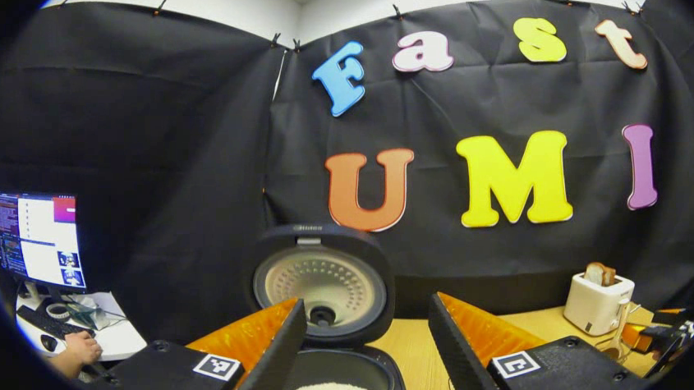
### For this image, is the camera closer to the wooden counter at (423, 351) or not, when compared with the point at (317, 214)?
Yes.

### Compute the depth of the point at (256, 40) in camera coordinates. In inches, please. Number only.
37.3

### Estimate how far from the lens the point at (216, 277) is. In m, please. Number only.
0.801

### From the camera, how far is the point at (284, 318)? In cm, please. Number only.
11.8

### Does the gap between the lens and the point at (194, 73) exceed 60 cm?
Yes.

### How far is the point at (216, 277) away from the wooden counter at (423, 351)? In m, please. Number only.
0.714

